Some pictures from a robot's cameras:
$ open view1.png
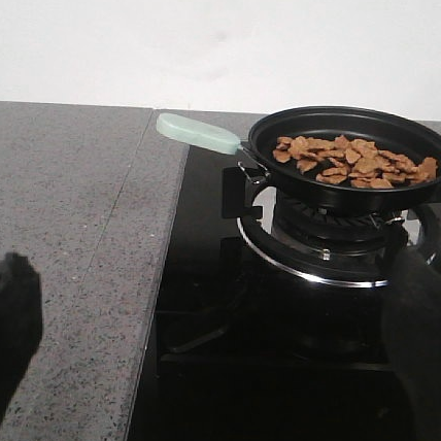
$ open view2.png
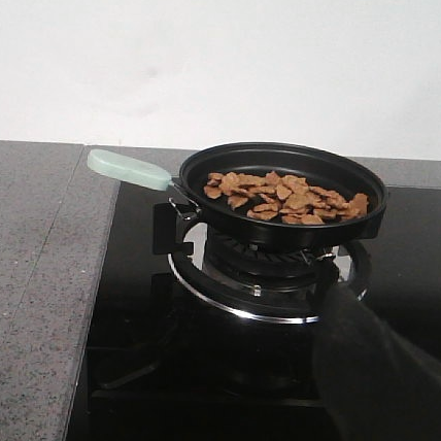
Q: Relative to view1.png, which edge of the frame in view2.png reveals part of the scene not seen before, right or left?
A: right
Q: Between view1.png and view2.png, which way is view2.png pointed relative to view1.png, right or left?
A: right
